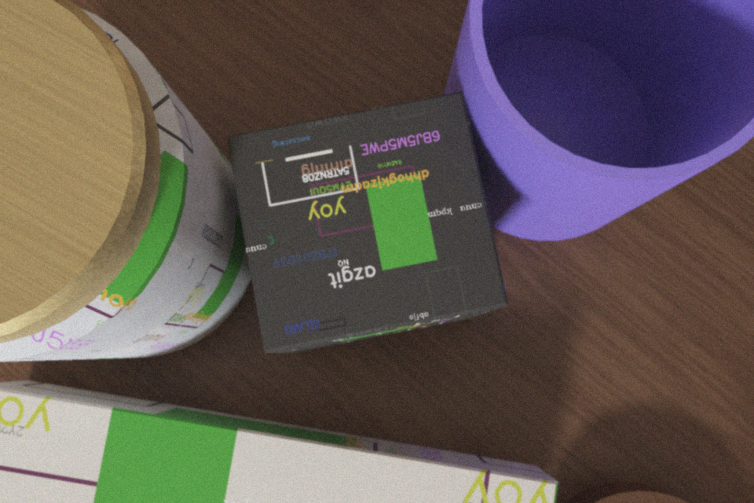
Q: Compare the depth of the box near (365, 224) and the spot at pixel (642, 340). Which is farther?
[A] the box near (365, 224)
[B] the spot at pixel (642, 340)
A: [B] the spot at pixel (642, 340)
Q: closest to cam between the spot at pixel (65, 123) and the spot at pixel (459, 23)?
[A] the spot at pixel (65, 123)
[B] the spot at pixel (459, 23)
A: [A] the spot at pixel (65, 123)
Q: Is the spot at pixel (183, 199) located more distant from the camera compared to the spot at pixel (25, 323)?
[A] Yes
[B] No
A: [A] Yes
Q: At what distance from the camera does the spot at pixel (473, 125) appear?
[A] 22 centimeters
[B] 14 centimeters
A: [A] 22 centimeters
Q: How far is it from the spot at pixel (183, 199) over to the spot at pixel (331, 492)?
[A] 17 centimeters
[B] 11 centimeters
[C] 26 centimeters
[D] 8 centimeters
A: [B] 11 centimeters
Q: Depth reading at the spot at pixel (331, 492)?
[A] 150 centimeters
[B] 25 centimeters
[C] 83 centimeters
[D] 45 centimeters
A: [B] 25 centimeters
Q: Give me the direct distance from the spot at pixel (459, 23) to the box near (365, 224).
[A] 13 centimeters
[B] 25 centimeters
A: [A] 13 centimeters
